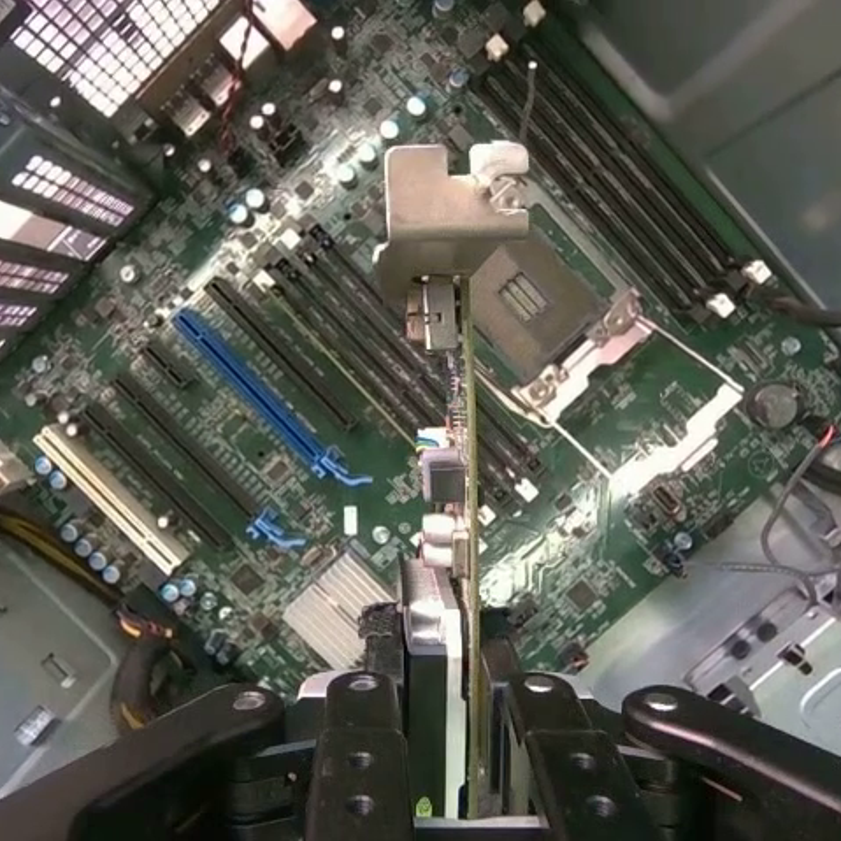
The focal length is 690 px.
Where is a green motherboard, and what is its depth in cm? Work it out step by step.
Position in the image: (274, 271)
Edges: (189, 142), (627, 610)
Apparent span = √((627 − 189)² + (610 − 142)²) = 641 px
True span ≈ 29.0 cm
Distance from the camera = focal length × true span ÷ apparent span = 690 × 29.0 ÷ 641 = 31.2 cm
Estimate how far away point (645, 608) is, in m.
0.340
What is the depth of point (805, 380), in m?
0.312
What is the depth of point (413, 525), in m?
0.320
